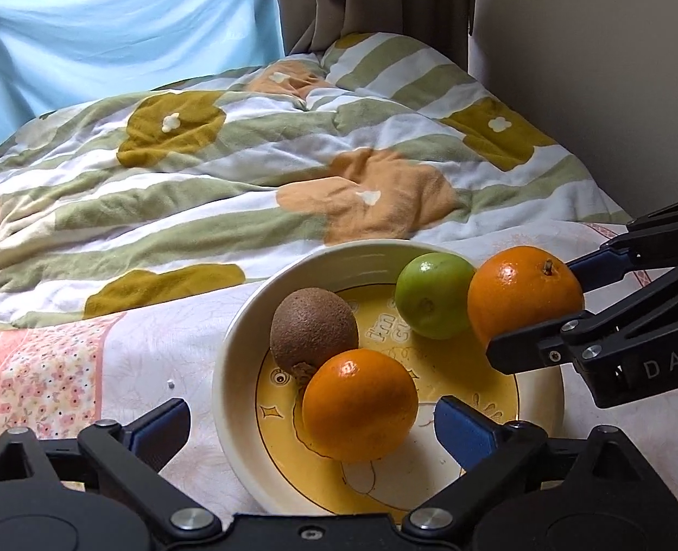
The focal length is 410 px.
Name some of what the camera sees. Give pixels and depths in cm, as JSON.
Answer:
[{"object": "green round fruit", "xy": [432, 295], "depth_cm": 23.6}, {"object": "cream bowl", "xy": [232, 358], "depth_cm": 22.8}, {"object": "rumpled green-striped flower quilt", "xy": [210, 178], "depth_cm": 70.2}, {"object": "brown kiwi", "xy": [313, 328], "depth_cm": 22.3}, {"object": "small orange", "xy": [359, 404], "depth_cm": 18.2}]

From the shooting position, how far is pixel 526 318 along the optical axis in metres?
0.17

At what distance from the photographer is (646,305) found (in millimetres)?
108

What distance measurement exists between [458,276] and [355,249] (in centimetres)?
7.8

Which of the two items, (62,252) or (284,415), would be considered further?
(62,252)

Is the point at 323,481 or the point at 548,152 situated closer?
the point at 323,481

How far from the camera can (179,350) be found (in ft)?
0.88

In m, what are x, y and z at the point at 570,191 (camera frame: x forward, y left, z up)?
(0.600, -0.395, 0.149)

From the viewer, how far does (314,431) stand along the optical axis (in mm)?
188

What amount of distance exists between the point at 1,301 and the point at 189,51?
1027 mm

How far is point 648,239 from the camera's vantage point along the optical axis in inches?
6.13

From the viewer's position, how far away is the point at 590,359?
0.340ft

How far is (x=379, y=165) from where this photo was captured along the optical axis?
27.87 inches

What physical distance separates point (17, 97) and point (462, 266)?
1.59m

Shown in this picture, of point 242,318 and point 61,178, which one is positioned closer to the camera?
point 242,318

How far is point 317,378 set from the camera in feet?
0.63

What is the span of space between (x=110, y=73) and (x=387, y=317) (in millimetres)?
1380

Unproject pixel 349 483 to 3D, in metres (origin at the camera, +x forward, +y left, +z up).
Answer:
(0.201, -0.007, -0.113)
